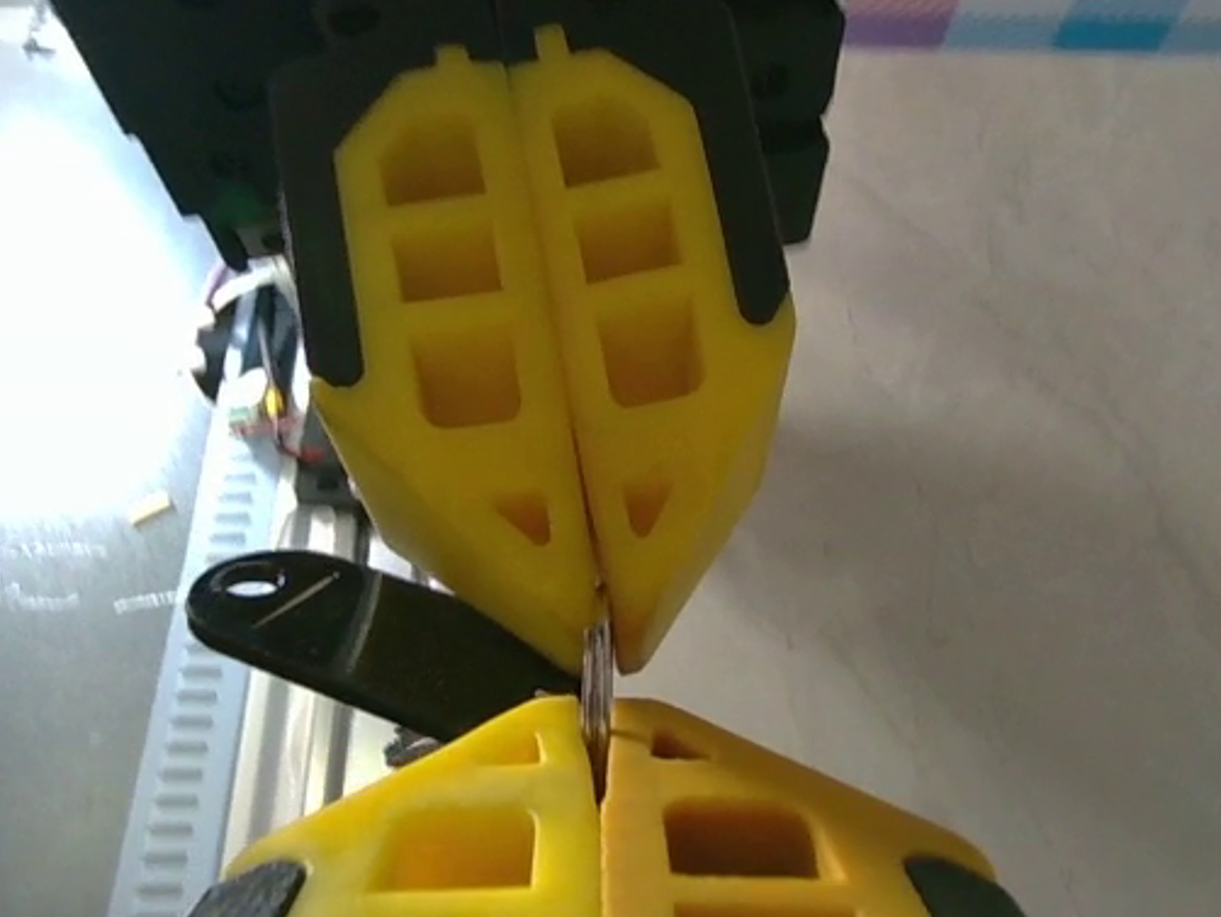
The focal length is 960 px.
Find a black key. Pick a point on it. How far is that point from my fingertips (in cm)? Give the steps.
Where the fingertips would meet: at (599, 760), depth: about 9.3 cm
Black key: at (341, 636), depth: about 10.5 cm
Forward = object depth - fingertip depth = 10.5 - 9.3 = 1.2 cm
Right of the fingertips: about -2.8 cm
Down from the fingertips: about -0.9 cm
Total distance = sqrt(forward^2 + right^2 + down^2) = sqrt(1.2^2 + (-2.8)^2 + (-0.9)^2) = 3.2 cm
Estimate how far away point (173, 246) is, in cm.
55.5
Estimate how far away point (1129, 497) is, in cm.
49.3
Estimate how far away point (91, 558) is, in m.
0.45
